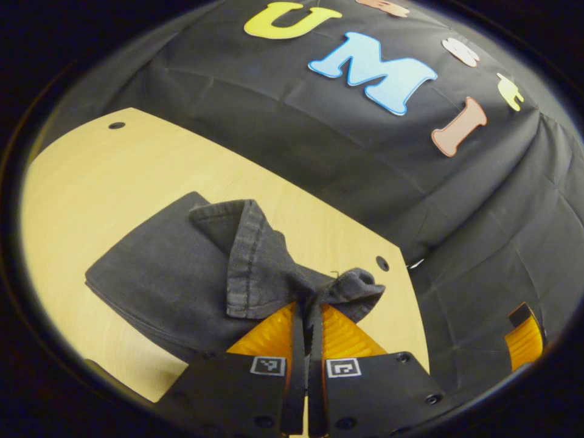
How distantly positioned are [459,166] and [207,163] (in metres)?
0.88

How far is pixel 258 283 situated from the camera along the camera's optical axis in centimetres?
14.6

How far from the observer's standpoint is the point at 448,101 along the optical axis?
371 millimetres

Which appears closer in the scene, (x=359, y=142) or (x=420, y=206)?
(x=359, y=142)

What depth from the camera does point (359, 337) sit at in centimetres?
8.1

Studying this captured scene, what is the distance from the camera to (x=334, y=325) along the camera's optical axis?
98 millimetres

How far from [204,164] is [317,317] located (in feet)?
1.44

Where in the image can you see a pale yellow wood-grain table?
(104, 176)

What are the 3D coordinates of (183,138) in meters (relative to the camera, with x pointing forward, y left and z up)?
(0.450, 0.321, 0.262)

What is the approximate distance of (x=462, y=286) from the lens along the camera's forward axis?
0.49m

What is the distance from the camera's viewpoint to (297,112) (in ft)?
1.69

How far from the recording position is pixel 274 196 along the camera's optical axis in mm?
471

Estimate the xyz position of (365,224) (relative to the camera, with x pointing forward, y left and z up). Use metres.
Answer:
(0.781, -0.315, -0.025)

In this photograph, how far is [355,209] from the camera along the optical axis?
2.431ft

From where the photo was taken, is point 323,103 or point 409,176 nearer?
point 323,103

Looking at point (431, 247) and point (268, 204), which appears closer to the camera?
point (268, 204)

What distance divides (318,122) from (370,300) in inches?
22.43

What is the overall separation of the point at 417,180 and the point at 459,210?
0.31 m
